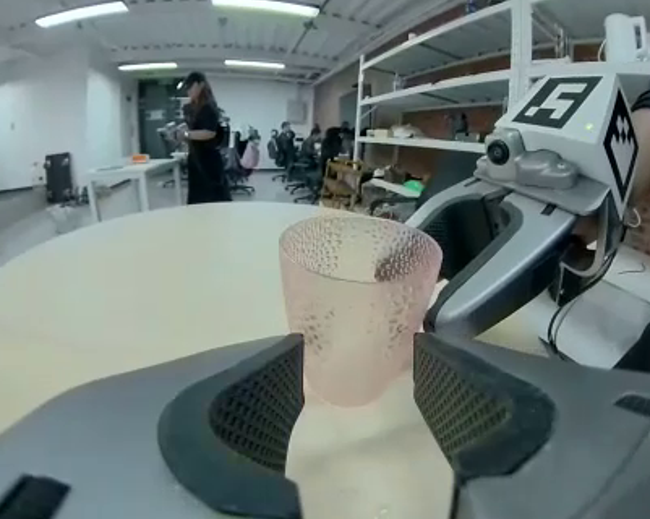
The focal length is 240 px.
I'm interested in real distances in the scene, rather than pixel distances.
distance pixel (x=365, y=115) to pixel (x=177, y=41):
4217 mm
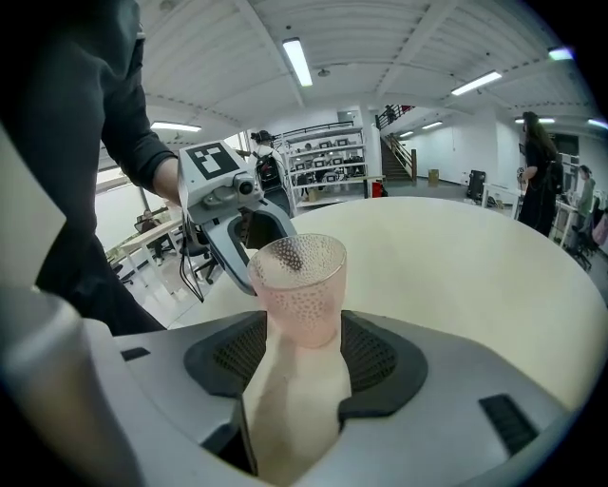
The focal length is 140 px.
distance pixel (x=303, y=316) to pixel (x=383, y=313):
124 mm
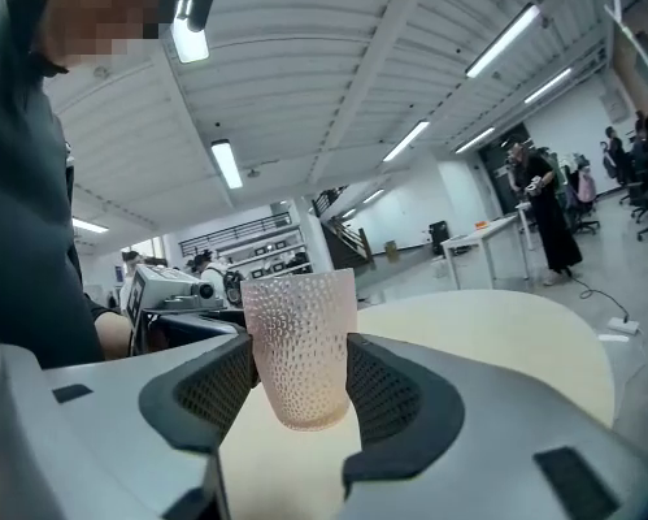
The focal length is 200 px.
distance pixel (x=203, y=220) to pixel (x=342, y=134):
3451 mm
